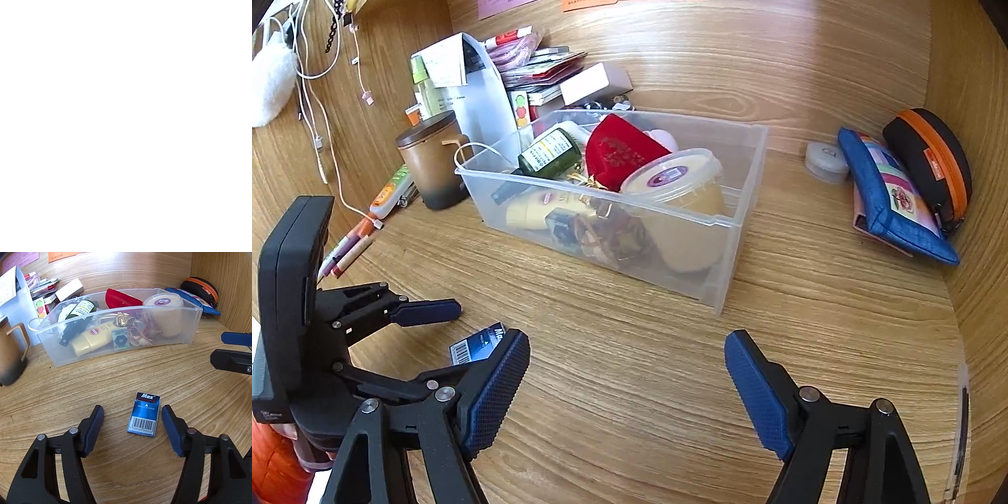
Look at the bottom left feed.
> Width of the small blue box at (144, 414) please. Give it in cm. Use a full sentence.
A gripper closing on the small blue box at (144, 414) needs an opening of about 2.7 centimetres.
> Checking: how far is the small blue box at (144, 414) from the wooden desk at (114, 378)? Give it in cm. Use a full sentence.
A string stretched from the small blue box at (144, 414) to the wooden desk at (114, 378) would measure 6.5 centimetres.
